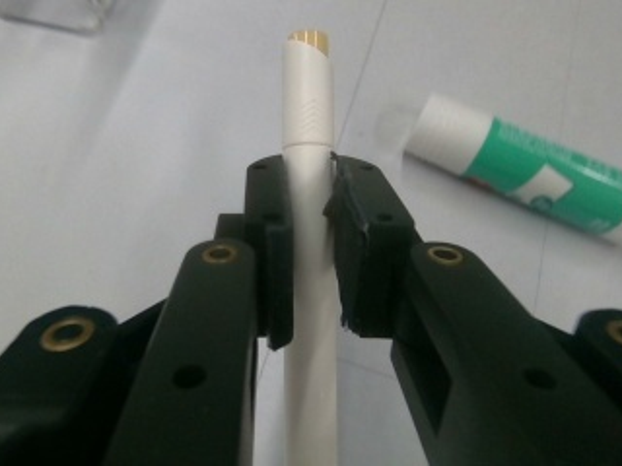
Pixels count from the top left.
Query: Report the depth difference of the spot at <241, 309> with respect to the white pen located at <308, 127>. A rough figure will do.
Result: -34 mm
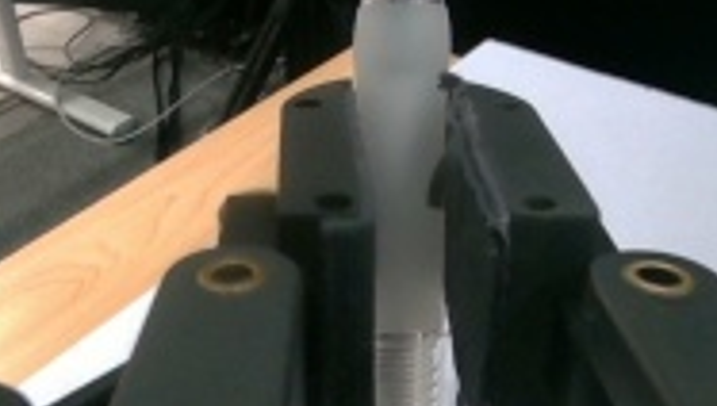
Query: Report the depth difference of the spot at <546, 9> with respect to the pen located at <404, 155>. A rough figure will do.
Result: 1213 mm
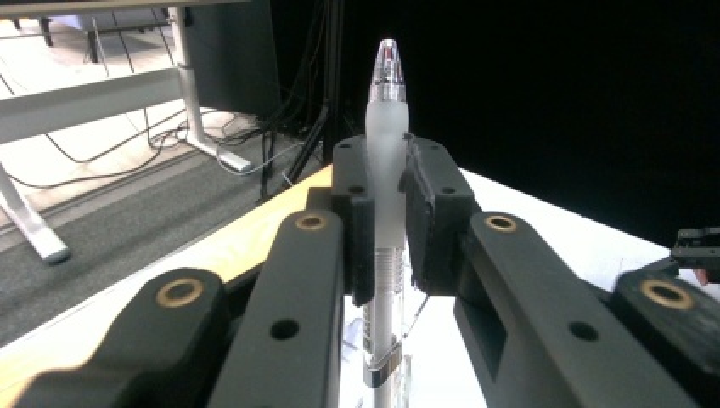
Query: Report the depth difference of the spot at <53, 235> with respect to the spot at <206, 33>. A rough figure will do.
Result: -454 mm
